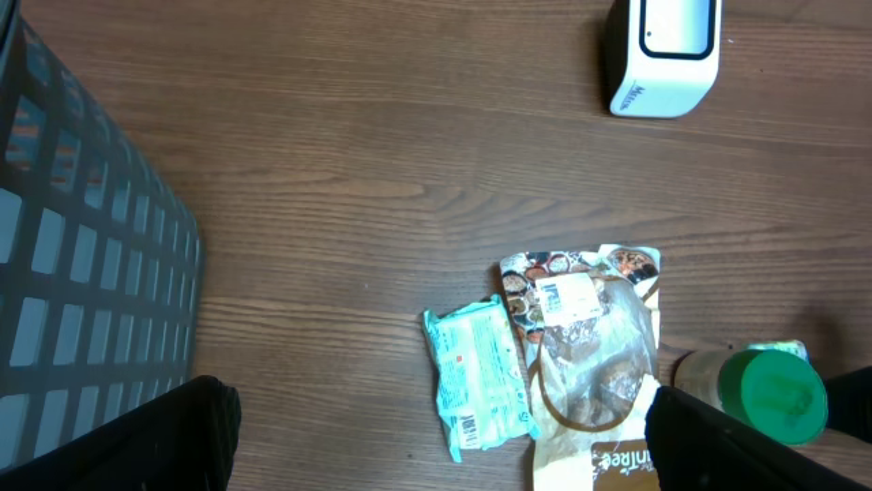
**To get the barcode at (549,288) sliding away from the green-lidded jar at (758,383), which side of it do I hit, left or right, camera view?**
right

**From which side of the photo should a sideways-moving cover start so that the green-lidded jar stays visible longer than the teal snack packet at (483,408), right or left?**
left

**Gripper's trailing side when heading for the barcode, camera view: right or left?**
left

